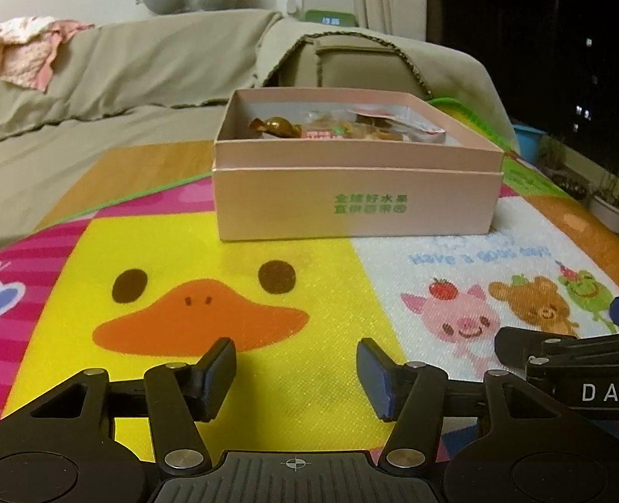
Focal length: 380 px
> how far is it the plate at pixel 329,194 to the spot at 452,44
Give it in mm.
This photo doesn't show any plate.
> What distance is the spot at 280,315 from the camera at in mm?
190 mm
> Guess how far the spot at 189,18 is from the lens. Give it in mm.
851 mm
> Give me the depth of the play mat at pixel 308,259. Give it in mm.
231 mm
